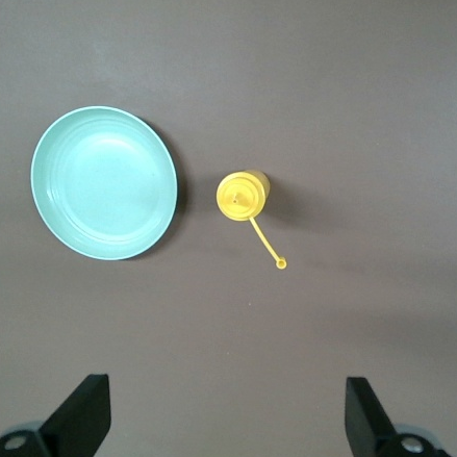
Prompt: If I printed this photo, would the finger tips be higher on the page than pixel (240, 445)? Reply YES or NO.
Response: YES

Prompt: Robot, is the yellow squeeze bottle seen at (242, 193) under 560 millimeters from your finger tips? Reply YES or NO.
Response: YES

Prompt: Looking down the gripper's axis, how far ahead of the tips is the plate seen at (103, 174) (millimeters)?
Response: 391 millimeters

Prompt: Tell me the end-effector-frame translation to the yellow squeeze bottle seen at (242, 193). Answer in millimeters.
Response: left by 2 millimeters, up by 77 millimeters, forward by 227 millimeters

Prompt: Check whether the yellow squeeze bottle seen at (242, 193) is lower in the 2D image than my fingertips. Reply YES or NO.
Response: NO

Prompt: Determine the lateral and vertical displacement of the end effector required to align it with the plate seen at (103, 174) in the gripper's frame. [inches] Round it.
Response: left by 8 inches, up by 4 inches

